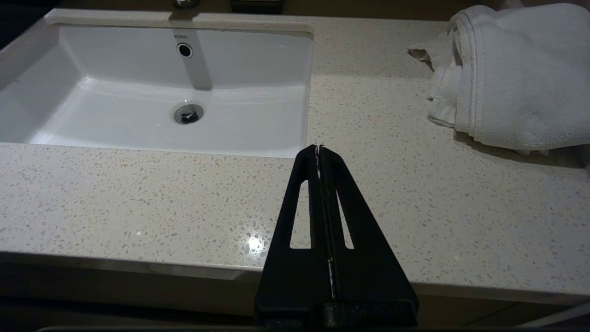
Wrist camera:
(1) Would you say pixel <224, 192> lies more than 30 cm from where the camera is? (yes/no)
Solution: No
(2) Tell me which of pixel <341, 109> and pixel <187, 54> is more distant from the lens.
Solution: pixel <187, 54>
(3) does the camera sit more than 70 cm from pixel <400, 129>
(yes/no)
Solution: No
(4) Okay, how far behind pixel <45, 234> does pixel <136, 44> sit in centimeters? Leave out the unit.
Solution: 30.6
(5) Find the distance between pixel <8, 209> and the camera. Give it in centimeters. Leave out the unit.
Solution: 25.6
